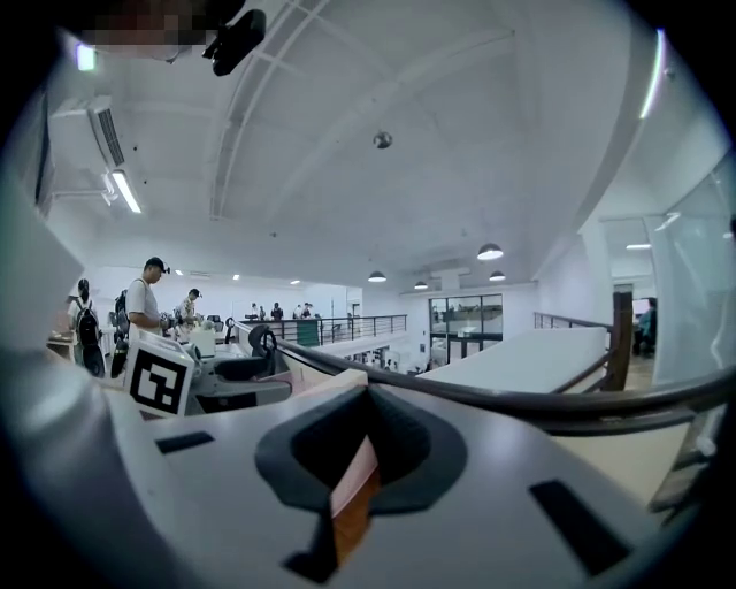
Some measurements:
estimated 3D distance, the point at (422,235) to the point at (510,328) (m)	4.99
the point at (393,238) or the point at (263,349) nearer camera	point at (263,349)
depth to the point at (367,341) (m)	6.57
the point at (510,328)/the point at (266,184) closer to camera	point at (266,184)
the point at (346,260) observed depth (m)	5.61
